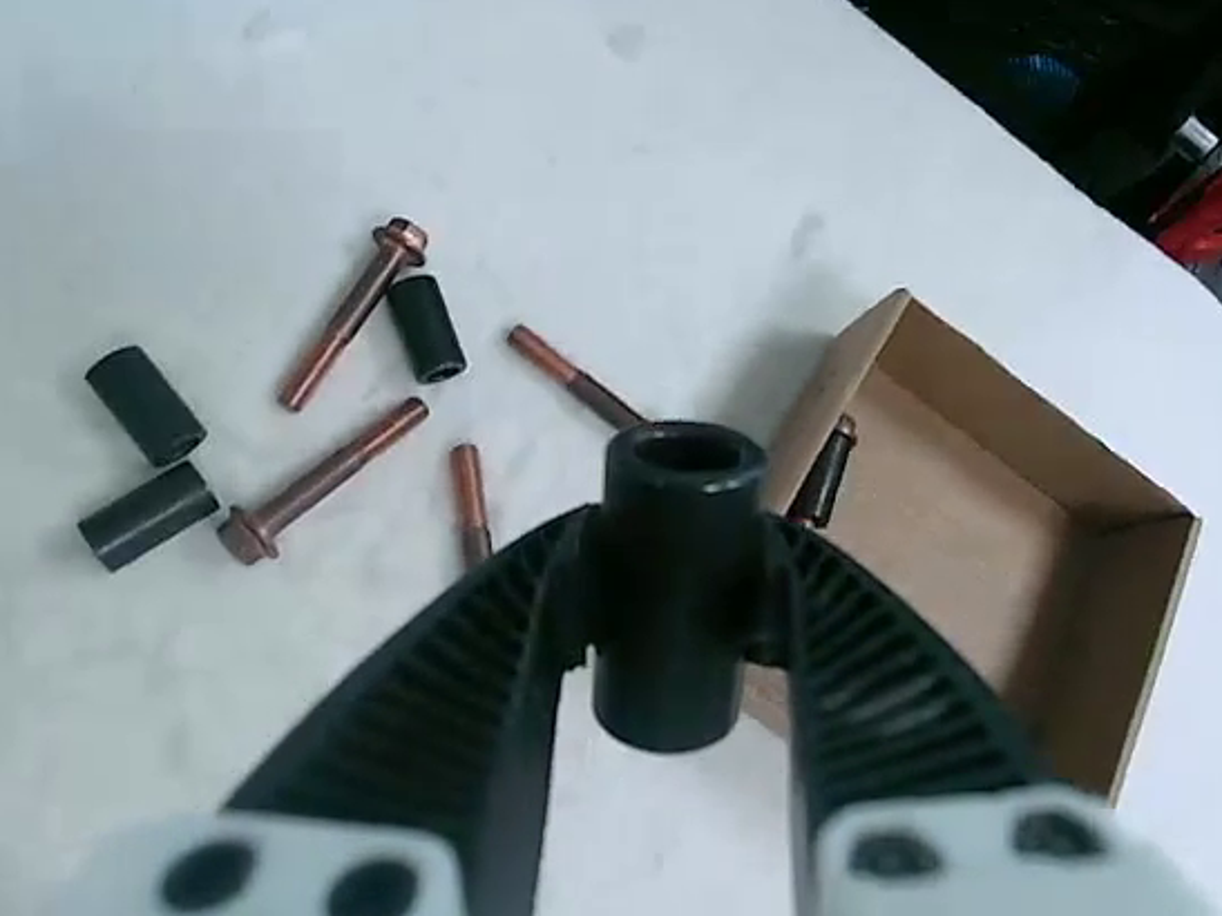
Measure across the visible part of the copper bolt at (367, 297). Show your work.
Physical size ≈ 7.0 cm
Opposite edges: (303, 407), (411, 224)
Apparent size = √((411 - 303)² + (407 - 224)²) = 212 px
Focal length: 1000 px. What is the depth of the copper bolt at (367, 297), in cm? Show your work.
Distance from the camera = focal length · physical size / apparent size = 1000 · 7.0 / 212 = 33.0 cm
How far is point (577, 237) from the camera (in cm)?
38.0
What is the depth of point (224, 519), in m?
0.310
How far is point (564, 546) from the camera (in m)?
0.122
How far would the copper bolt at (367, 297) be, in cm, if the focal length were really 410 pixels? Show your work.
Distance from the camera = focal length · physical size / apparent size = 410 · 7.0 / 212 = 13.5 cm
